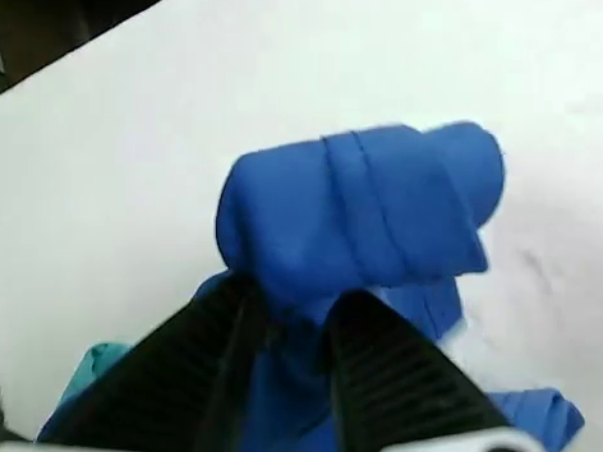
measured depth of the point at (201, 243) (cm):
38.6
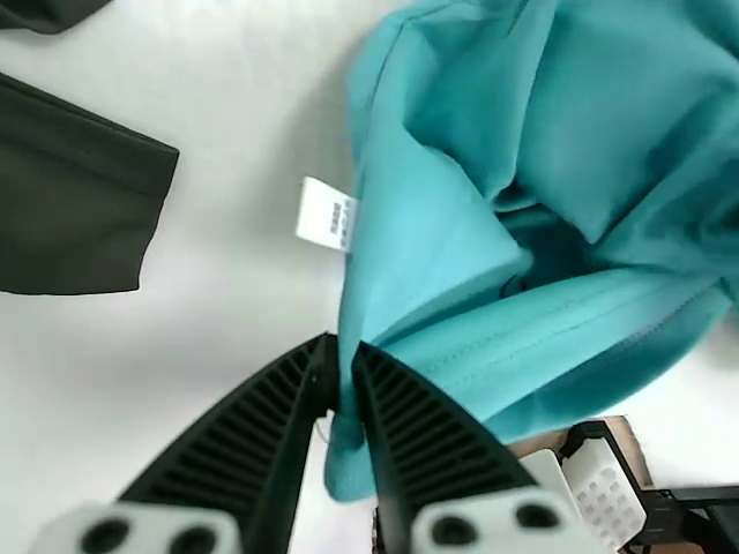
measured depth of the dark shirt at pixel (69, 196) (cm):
18.3
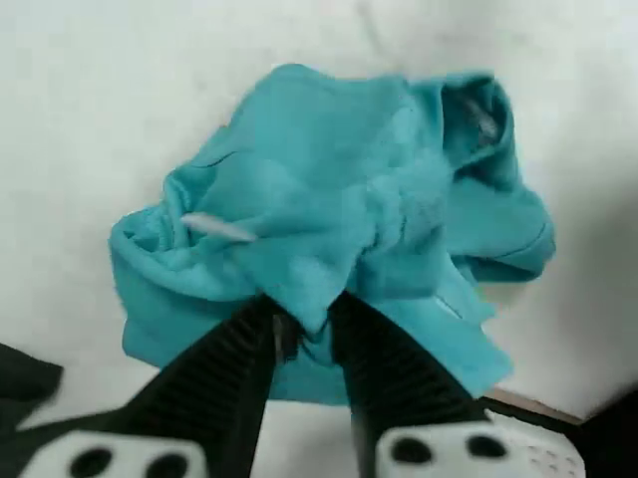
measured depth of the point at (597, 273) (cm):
24.3
